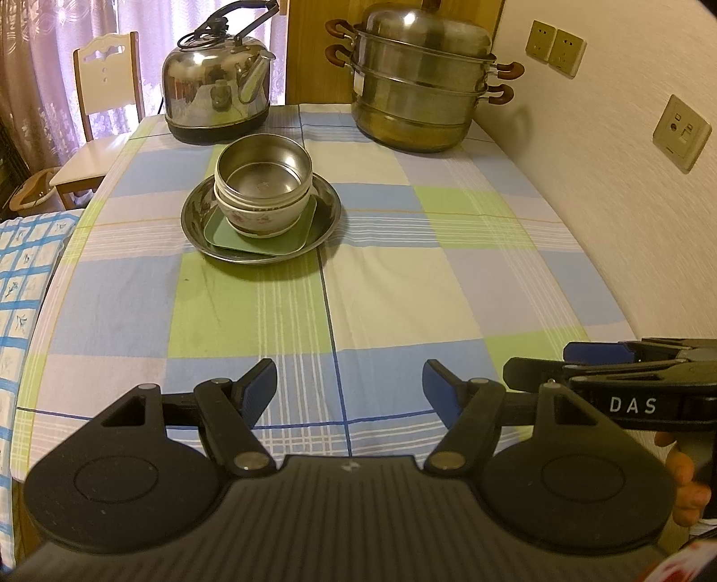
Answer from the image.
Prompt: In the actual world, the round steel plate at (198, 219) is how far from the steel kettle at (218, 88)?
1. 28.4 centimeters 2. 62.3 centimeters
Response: 1

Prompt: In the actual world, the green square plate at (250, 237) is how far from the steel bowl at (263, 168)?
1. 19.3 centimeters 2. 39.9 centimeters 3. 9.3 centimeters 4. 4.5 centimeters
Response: 3

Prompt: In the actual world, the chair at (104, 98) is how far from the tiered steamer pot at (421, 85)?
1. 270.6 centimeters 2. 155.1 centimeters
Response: 2

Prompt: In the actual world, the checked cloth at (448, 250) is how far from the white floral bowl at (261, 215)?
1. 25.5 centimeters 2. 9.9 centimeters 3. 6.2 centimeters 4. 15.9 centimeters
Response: 1

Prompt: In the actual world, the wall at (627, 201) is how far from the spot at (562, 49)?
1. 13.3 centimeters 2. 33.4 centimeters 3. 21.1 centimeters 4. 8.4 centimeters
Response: 2

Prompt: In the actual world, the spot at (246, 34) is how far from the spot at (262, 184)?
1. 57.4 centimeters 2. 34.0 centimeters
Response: 2

